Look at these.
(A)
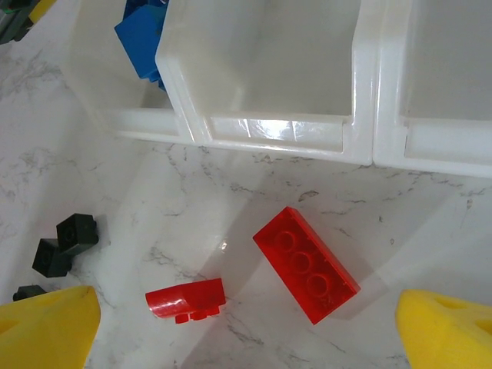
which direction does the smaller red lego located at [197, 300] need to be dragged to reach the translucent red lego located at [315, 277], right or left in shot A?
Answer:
right
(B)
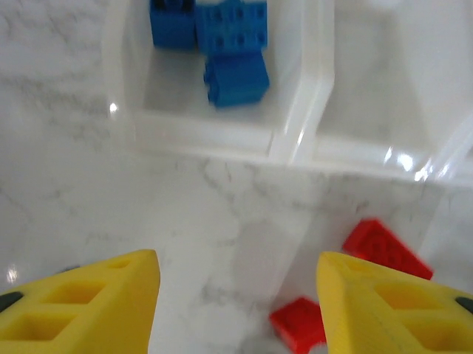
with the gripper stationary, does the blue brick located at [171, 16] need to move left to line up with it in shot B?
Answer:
no
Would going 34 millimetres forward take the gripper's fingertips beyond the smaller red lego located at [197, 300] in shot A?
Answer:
no
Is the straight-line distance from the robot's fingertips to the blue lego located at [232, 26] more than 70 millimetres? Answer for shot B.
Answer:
yes
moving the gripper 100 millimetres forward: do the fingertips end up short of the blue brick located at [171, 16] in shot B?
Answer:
yes
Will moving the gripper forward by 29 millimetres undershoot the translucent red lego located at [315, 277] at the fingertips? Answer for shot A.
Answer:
yes
